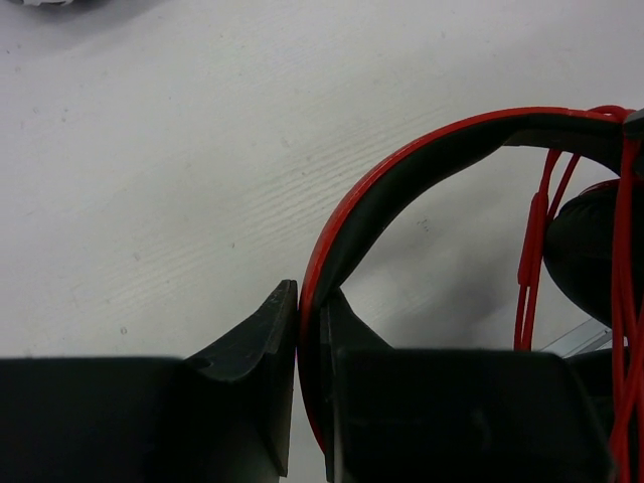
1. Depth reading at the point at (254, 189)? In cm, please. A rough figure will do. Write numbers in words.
twenty-six centimetres
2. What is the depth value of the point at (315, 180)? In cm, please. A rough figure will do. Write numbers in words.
twenty-seven centimetres
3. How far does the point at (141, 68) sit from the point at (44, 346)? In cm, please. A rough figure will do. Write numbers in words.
nineteen centimetres
